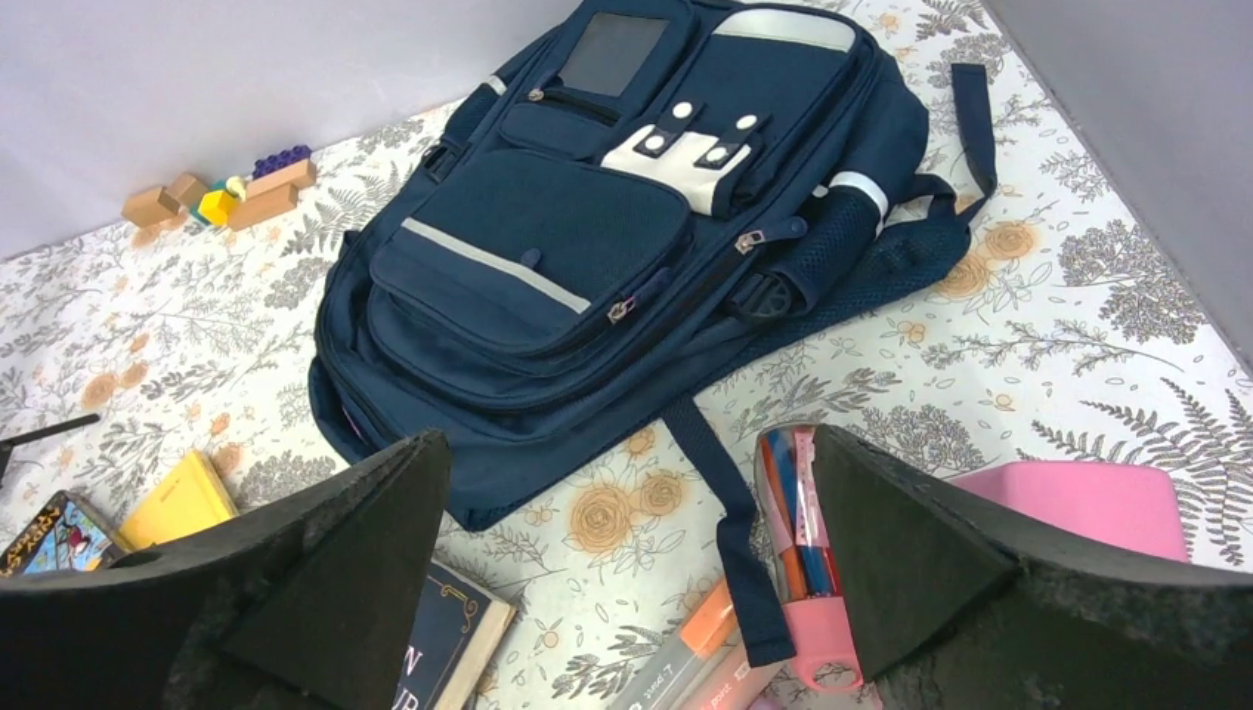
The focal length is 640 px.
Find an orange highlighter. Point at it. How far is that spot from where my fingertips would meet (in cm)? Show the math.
Where the fingertips would meet: at (629, 441), depth ≈ 14.9 cm
Orange highlighter: at (684, 651), depth ≈ 34.2 cm
Ahead = object depth - fingertip depth = 34.2 - 14.9 = 19.3 cm
Right of the fingertips ≈ 2.9 cm
Down from the fingertips ≈ 13.7 cm
Total distance = √(ahead² + right² + down²) = √(19.3² + 2.9² + 13.7²) = 23.8 cm
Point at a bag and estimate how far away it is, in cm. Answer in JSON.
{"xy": [624, 235], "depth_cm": 38.4}
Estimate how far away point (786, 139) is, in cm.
40.4
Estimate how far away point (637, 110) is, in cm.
48.0
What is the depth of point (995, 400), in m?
0.370
